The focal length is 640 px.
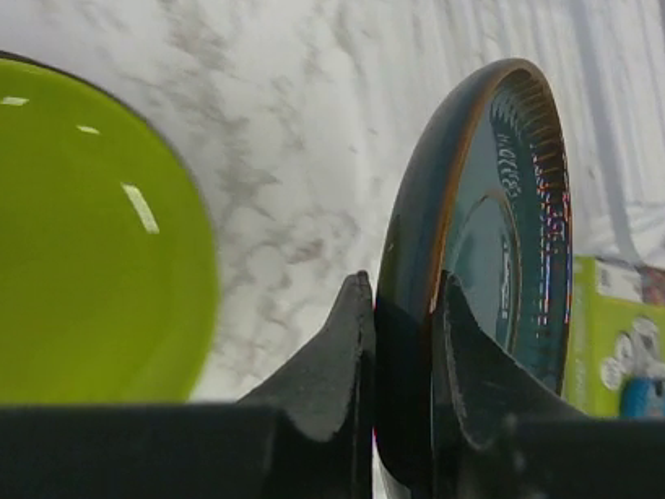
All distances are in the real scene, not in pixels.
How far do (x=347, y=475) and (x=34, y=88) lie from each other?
210mm

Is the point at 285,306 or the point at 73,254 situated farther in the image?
the point at 285,306

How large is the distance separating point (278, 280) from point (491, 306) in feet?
0.46

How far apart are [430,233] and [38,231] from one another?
17.7 centimetres

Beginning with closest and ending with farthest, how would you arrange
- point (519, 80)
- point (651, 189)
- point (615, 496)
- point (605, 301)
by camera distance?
point (615, 496) < point (519, 80) < point (605, 301) < point (651, 189)

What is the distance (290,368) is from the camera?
94 millimetres

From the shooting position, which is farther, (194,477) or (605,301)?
(605,301)

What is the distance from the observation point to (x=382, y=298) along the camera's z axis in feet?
0.40

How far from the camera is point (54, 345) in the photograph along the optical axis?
246 millimetres

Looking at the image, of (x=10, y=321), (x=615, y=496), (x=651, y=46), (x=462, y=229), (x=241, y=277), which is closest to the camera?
(x=615, y=496)

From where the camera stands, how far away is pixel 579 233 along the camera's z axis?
54.7 centimetres

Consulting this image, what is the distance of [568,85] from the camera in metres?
0.56

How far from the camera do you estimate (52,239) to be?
24.9 cm

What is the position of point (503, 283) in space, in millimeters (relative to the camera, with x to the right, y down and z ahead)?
(59, 12, 216)

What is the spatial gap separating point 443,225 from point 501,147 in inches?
3.46

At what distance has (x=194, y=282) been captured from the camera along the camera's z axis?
27.0 cm

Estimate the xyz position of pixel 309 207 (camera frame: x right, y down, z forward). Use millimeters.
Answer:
(-11, -23, 346)

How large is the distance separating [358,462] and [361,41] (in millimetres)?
338

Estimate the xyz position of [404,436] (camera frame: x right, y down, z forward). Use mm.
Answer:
(13, 34, 116)

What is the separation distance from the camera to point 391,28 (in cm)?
40.6

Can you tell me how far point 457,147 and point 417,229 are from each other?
0.02 meters

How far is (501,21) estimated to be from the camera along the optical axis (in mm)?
498
